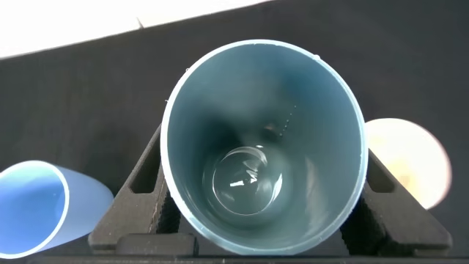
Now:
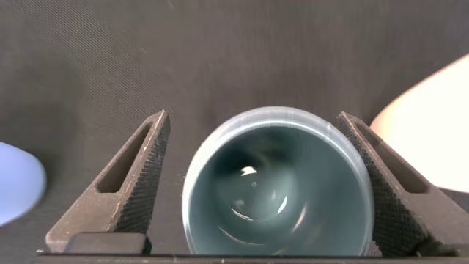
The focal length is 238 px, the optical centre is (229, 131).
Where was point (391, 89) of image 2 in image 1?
hidden
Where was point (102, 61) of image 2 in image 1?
[151, 126]
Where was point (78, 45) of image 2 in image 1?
[135, 115]
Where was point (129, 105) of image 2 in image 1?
hidden
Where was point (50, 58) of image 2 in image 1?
[118, 124]
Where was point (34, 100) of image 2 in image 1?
[108, 151]
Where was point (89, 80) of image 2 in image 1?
[142, 138]
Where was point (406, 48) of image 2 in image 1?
hidden
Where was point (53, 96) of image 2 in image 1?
[120, 149]
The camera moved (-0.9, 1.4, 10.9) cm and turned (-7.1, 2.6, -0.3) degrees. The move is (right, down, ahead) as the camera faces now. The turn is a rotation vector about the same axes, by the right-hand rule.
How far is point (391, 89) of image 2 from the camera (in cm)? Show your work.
Match in image 1: hidden, so can't triangulate
Depth ≈ 19.6 cm
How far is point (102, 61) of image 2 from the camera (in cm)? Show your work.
Match in image 1: (151, 126)
Lens distortion: small
With the camera's turn undone = (151, 126) rotated by (7.1, -2.6, 0.3) degrees = (138, 95)
Parallax in x = 138 - 102 = 36 px
Pixels from centre = 138 - 229 = -91 px
Depth = (focal length × move right - pixels from centre × move ahead) / parallax = (238 × (-0.9) - (-91) × 10.9) / 36 = (-214.2 - (-991.9)) / 36 = 777.7 / 36 = 21.6 cm
